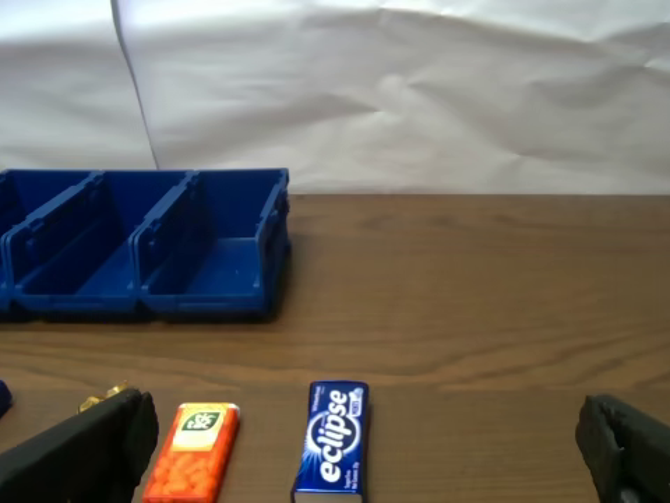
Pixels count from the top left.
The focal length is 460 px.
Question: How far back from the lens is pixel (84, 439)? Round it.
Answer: Roughly 3 in

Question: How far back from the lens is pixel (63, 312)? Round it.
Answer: Roughly 15 in

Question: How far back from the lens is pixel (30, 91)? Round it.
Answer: Roughly 23 in

